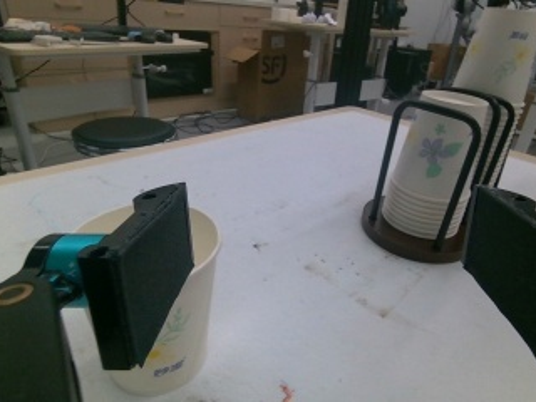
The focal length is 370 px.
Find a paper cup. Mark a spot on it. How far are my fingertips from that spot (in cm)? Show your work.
Where the fingertips would meet: at (325, 225), depth ≈ 11.4 cm
Paper cup: at (498, 62), depth ≈ 33.0 cm
Ahead = object depth - fingertip depth = 33.0 - 11.4 = 21.6 cm
Right of the fingertips ≈ 17.6 cm
Down from the fingertips ≈ -13.4 cm
Distance = sqrt(ahead^2 + right^2 + down^2) = sqrt(21.6^2 + 17.6^2 + (-13.4)^2) = 30.9 cm
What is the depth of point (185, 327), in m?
0.17
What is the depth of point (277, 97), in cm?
272.9
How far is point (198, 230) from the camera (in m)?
0.19
